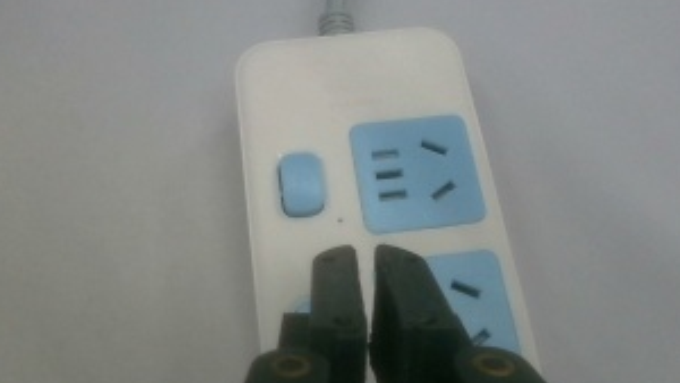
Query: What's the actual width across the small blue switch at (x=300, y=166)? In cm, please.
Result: About 1.2 centimetres across.
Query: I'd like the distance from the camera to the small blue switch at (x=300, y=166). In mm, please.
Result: Looks like 139 millimetres.
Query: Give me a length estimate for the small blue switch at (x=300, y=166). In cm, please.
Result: It's about 1.9 centimetres long.
